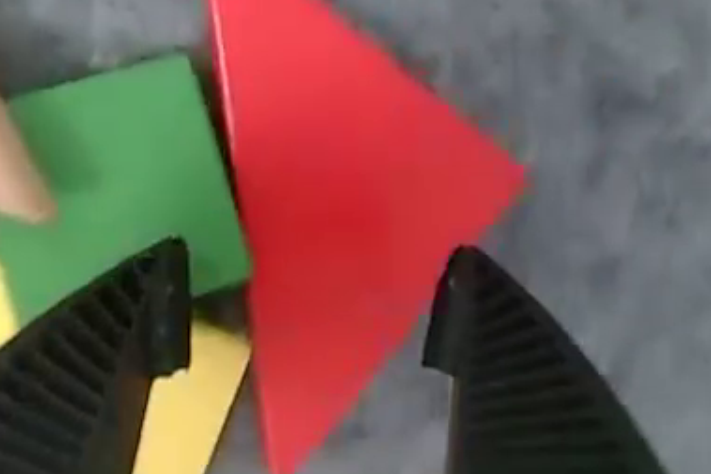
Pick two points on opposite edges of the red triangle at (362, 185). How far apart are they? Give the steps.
Physical span ≈ 4.6 cm
Edge pixels: (239, 201), (517, 165)
Apparent span = √((517 − 239)² + (201 − 165)²) = 280 px
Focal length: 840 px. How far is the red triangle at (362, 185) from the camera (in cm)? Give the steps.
Depth = focal length × physical span ÷ apparent span = 840 × 4.6 ÷ 280 = 13.8 cm
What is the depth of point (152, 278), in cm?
11.5
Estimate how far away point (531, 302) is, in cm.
11.0
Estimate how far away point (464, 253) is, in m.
0.12
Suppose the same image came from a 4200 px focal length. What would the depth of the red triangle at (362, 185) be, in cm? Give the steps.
Depth = focal length × physical span ÷ apparent span = 4200 × 4.6 ÷ 280 = 69.0 cm
